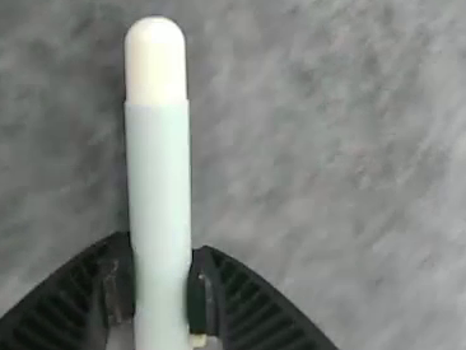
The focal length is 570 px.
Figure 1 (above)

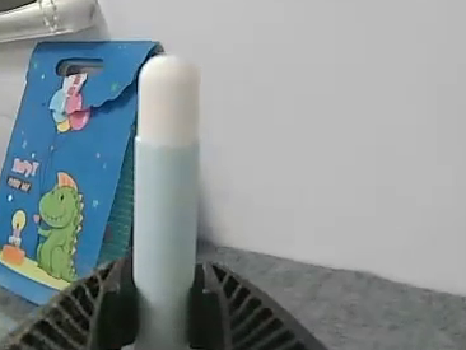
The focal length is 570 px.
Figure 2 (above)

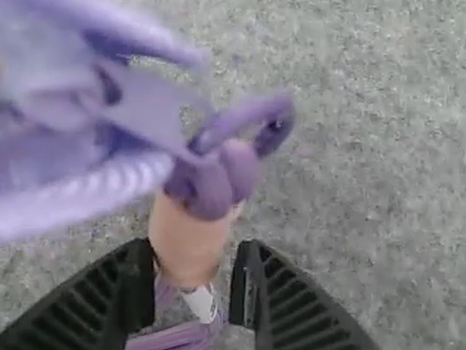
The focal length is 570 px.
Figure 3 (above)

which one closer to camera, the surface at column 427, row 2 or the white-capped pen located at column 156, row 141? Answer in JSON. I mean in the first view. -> {"result": "white-capped pen located at column 156, row 141"}
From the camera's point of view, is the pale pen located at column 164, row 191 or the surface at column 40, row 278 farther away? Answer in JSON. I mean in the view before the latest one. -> {"result": "surface at column 40, row 278"}
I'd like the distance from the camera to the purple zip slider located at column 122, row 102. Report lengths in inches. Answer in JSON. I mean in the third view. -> {"result_in": 2.6}
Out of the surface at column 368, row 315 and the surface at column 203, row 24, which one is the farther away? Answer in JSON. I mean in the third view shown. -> {"result": "surface at column 203, row 24"}
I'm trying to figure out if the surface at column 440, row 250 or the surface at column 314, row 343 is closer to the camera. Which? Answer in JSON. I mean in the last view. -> {"result": "surface at column 314, row 343"}
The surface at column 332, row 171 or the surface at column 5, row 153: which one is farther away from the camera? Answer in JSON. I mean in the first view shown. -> {"result": "surface at column 332, row 171"}
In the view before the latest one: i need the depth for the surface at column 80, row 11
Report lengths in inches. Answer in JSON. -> {"result_in": 22.3}
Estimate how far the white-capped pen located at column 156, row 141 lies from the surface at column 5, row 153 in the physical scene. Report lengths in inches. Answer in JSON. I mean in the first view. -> {"result_in": 1.3}
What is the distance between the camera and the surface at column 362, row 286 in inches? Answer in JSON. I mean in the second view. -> {"result_in": 19.4}
